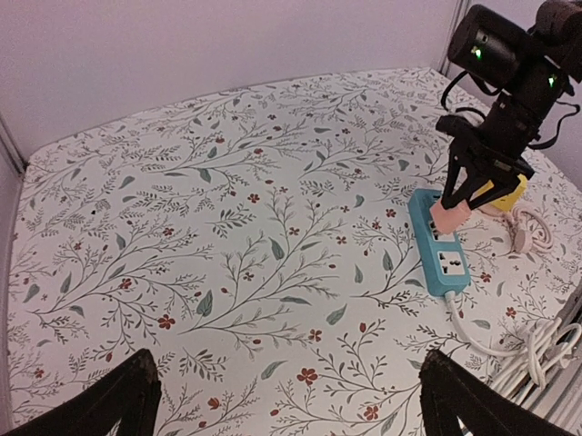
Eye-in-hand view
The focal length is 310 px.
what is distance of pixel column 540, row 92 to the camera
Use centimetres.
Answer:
21.5 cm
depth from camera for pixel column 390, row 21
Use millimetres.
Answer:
665 mm
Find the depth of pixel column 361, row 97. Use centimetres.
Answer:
64.8 cm
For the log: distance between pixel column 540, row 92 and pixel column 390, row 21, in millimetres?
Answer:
589 mm
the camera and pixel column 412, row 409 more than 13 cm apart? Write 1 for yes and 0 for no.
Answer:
1
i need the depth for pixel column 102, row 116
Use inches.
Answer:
21.2 in
